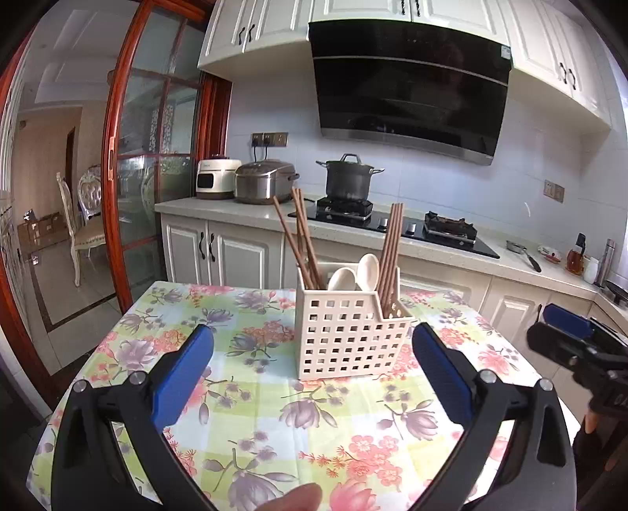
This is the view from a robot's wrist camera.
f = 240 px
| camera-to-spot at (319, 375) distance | 30 cm |
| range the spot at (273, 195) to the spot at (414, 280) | 74 cm |
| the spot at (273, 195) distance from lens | 112 cm |
